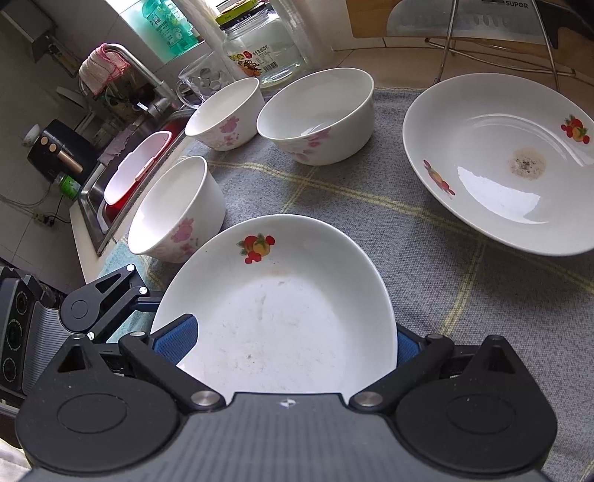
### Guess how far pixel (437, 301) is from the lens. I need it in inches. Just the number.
5.6

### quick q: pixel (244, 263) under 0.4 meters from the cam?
yes

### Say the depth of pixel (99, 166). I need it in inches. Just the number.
32.5

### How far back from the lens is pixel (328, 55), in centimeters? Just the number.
33.9

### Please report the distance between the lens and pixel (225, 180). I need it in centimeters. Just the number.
29.4

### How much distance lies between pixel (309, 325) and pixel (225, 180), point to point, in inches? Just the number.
7.7

